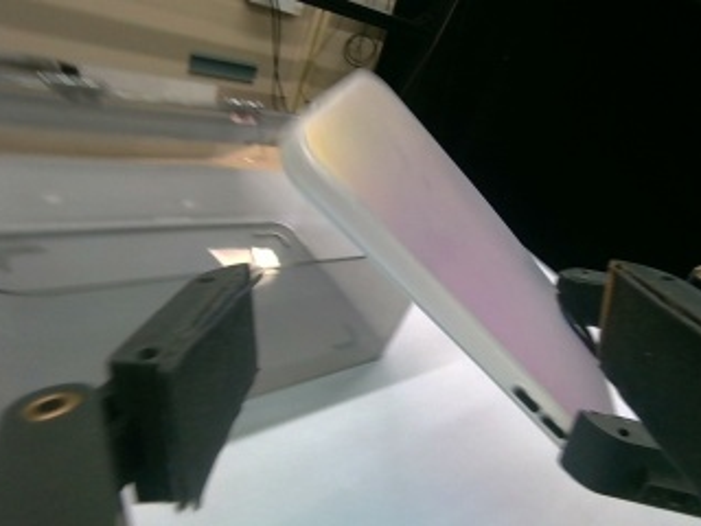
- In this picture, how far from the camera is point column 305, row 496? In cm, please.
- around 23.2 centimetres
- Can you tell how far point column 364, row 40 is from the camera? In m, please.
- around 1.616 metres
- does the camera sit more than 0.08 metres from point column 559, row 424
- yes
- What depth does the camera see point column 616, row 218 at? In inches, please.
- around 44.1 inches
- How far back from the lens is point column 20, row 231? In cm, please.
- around 30.7 centimetres
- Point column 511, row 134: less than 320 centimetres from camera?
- yes
